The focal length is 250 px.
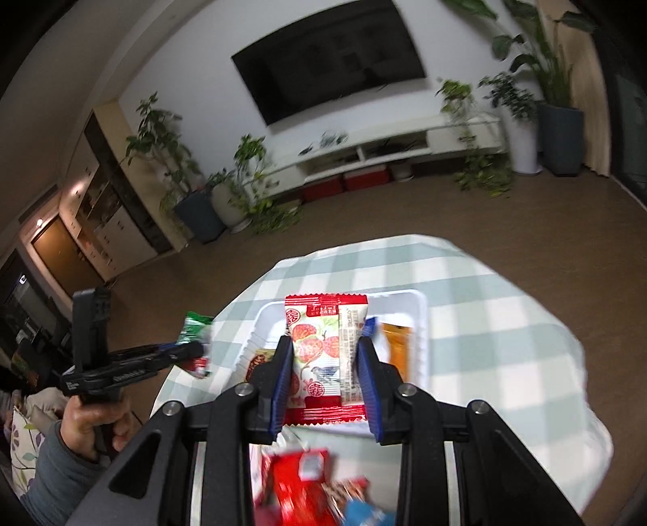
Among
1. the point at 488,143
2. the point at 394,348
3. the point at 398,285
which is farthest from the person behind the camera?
the point at 488,143

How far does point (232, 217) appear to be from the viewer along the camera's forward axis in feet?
7.234

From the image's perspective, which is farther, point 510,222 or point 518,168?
point 518,168

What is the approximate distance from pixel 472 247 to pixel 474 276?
33.85 inches

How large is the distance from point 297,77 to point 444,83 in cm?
111.1

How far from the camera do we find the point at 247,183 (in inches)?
76.60

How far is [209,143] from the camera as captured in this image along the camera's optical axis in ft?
6.479

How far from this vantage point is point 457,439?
0.202 feet

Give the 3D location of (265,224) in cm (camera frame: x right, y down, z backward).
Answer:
(-50.7, -48.8, -205.1)

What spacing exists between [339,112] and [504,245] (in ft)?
5.136

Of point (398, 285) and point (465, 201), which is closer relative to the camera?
point (398, 285)

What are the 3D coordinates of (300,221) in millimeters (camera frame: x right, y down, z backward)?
(-188, -475, -1916)

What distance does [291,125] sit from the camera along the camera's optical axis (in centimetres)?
179.6

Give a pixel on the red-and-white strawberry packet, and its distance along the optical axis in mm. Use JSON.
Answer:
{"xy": [324, 348], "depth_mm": 112}

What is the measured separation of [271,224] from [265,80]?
128.1 cm

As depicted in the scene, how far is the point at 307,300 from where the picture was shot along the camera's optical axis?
121mm

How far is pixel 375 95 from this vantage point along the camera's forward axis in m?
1.493

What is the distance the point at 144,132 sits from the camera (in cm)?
166.9
